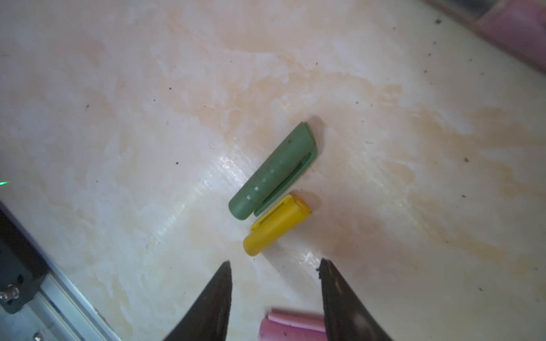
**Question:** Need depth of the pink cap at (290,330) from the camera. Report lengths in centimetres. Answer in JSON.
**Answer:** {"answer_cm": 11.0}

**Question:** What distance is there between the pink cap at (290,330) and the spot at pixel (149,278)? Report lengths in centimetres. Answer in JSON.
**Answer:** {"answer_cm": 10.6}

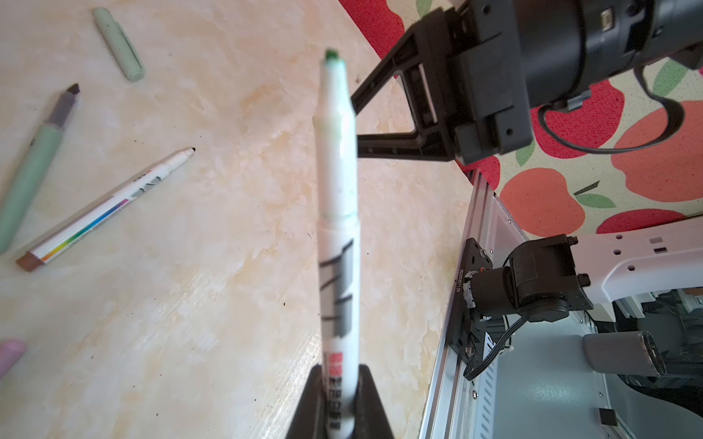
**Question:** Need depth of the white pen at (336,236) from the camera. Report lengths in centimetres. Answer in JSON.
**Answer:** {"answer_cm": 6.1}

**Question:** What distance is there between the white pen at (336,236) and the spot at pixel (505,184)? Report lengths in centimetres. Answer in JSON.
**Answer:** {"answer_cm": 68.4}

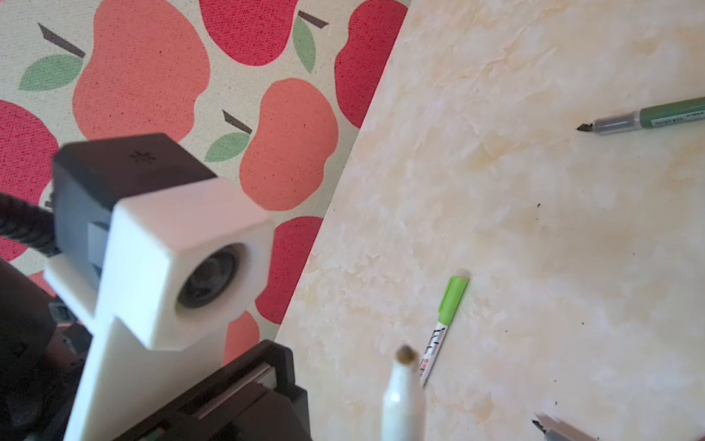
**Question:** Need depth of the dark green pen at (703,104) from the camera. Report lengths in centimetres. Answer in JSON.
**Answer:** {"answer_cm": 22.4}

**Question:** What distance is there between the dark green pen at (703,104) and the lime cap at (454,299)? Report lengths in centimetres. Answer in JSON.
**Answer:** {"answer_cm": 20.7}

